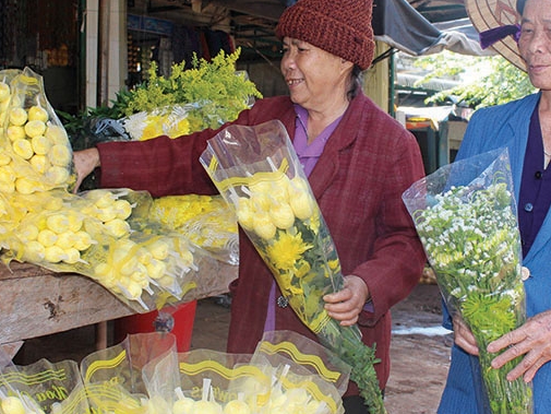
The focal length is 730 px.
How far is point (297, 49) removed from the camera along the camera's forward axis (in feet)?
6.19

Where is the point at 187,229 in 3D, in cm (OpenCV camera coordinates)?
(-27, 7, 229)

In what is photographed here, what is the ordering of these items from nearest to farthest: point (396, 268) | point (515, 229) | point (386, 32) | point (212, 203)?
point (515, 229)
point (396, 268)
point (212, 203)
point (386, 32)

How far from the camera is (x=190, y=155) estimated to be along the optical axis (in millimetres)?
2091

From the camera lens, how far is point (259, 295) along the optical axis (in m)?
1.91

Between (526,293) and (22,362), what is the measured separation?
126 inches

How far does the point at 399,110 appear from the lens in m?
13.2

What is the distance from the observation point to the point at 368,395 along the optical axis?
1799 mm

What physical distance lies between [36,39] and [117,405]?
7.00 meters

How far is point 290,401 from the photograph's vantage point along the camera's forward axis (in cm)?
138

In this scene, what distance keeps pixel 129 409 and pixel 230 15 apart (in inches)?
359

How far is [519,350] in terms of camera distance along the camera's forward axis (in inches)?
57.4

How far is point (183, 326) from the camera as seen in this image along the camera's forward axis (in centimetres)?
318

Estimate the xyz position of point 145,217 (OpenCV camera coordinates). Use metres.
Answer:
(-0.36, 0.03, 2.06)

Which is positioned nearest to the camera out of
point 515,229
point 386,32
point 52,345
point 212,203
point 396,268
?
point 515,229

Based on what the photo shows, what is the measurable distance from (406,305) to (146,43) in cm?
454

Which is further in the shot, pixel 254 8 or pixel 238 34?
pixel 238 34

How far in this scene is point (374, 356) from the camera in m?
1.88

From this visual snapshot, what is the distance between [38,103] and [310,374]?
0.96 m

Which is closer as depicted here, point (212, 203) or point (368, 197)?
point (368, 197)

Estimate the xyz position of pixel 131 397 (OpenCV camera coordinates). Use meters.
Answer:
(-0.27, 0.36, 1.42)

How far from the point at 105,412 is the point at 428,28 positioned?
20.1ft

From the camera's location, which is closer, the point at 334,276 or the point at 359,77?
the point at 334,276
